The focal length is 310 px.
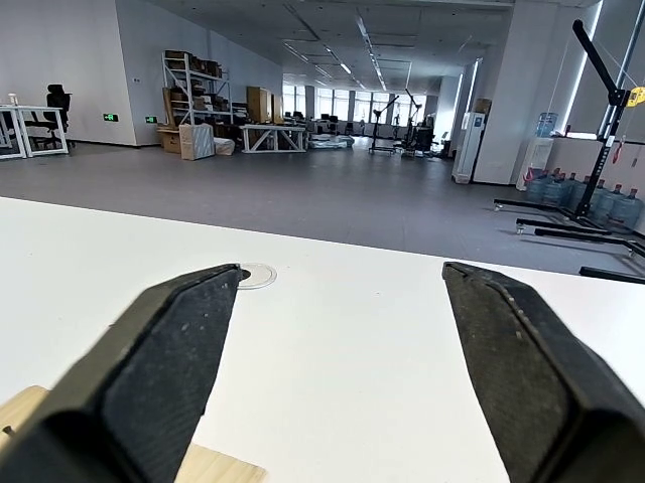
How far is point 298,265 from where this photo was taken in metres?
0.38

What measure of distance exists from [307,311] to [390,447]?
0.462 feet

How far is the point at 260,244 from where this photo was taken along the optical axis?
0.43 metres

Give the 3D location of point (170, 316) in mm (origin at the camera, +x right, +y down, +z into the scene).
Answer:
(-34, 13, 64)

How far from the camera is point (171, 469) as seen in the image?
2.47 inches

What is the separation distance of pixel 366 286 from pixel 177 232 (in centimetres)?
28.9

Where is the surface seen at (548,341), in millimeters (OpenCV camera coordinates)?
(40, 16, 57)

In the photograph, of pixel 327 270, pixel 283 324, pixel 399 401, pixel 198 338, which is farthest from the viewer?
pixel 327 270

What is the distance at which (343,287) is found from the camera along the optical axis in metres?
0.34

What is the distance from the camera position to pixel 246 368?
22.4cm

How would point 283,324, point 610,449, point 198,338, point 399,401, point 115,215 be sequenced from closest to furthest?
point 610,449, point 198,338, point 399,401, point 283,324, point 115,215

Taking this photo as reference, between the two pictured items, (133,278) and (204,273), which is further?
(133,278)

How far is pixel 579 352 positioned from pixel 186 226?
49.6 cm

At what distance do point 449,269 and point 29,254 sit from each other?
18.51 inches

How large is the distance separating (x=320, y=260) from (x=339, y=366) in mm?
185

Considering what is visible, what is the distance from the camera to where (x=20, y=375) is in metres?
0.20

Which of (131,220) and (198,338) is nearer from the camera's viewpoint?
(198,338)

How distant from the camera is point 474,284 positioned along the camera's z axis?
0.08 m

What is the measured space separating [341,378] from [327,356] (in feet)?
0.08

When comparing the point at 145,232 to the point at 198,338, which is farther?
the point at 145,232

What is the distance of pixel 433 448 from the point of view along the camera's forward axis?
0.595 ft

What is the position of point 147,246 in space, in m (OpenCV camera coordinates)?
(-0.243, -0.013, 0.398)

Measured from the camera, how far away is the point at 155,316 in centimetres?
6.2
